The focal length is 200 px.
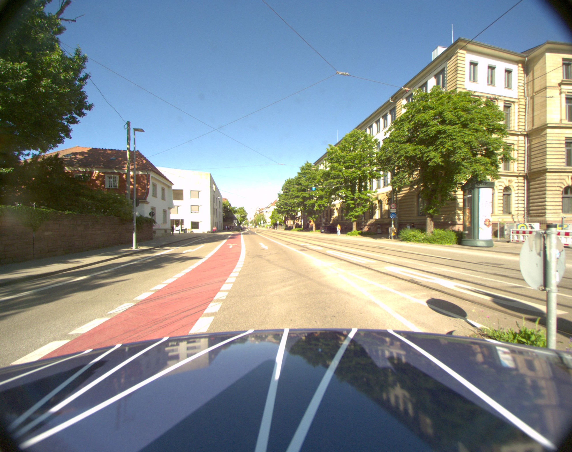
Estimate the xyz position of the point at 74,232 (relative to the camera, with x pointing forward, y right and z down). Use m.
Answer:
(11.90, -12.62, 0.24)

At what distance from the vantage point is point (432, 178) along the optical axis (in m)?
16.1

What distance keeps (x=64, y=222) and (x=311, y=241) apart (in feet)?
57.7

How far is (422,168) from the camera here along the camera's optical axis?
636 inches

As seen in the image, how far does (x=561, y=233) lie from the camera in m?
12.6

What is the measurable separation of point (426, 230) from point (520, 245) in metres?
5.89

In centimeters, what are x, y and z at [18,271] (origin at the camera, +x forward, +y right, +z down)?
(794, -1062, 170)

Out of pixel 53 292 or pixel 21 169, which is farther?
pixel 21 169

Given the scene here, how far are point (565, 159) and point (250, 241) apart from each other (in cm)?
3418

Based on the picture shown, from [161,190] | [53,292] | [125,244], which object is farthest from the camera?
[161,190]

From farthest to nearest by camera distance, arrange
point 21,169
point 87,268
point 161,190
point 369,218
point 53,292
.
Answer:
point 369,218
point 161,190
point 21,169
point 87,268
point 53,292

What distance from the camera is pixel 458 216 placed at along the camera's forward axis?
2015 centimetres

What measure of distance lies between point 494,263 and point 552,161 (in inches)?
899

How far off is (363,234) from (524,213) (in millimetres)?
16529

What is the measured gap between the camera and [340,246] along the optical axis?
50.7 feet

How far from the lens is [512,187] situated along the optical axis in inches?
859

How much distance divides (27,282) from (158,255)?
613 centimetres

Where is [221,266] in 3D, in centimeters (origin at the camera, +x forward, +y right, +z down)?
(880, -290, 166)

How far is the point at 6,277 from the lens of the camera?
7047 mm

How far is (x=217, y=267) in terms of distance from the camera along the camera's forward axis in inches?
334

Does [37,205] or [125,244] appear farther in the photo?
[125,244]

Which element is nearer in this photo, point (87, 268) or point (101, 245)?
point (87, 268)

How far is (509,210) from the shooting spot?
72.9ft
